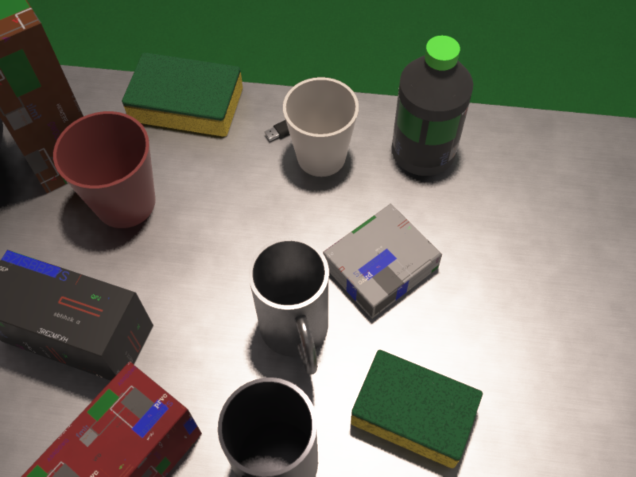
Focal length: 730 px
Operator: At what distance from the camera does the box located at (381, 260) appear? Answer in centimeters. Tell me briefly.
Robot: Around 69.2cm.
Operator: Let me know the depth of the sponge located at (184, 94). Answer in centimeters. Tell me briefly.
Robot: Looks like 78.9cm.
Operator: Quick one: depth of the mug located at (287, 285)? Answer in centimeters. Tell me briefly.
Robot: It's 68.6cm away.
